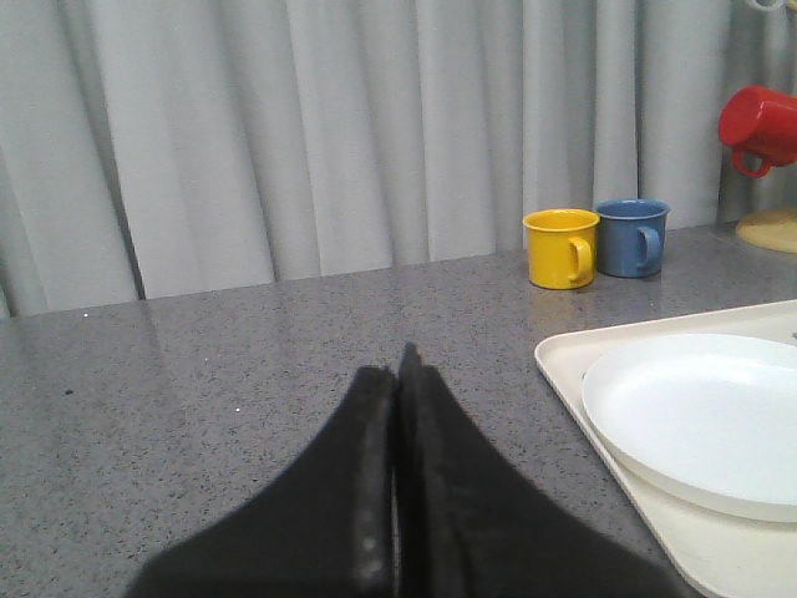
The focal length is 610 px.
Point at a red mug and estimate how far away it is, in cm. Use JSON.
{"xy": [760, 117], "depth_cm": 64.2}
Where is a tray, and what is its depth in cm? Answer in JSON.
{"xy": [731, 557], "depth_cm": 30.5}
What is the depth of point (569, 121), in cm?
74.1
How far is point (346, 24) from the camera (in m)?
0.672
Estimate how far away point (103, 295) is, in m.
0.733
